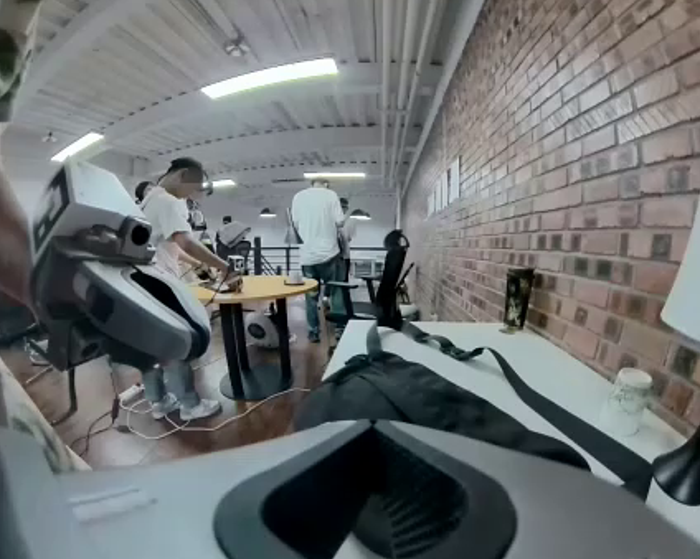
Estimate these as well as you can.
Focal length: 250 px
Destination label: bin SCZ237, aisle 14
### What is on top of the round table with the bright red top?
The round table's top is yellow, not red.

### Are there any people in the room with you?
Yes, there are several people in the room.

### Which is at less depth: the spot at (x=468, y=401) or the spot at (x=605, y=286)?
spot at (x=468, y=401)

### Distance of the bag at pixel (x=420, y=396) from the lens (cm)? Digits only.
29

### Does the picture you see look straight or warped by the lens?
It looks warped, with straight lines curving as in a wide-angle view.

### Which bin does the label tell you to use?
The label says to use bin SCZ237.

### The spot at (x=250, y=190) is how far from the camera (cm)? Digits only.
516

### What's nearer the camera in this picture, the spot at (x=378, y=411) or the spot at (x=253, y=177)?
spot at (x=378, y=411)

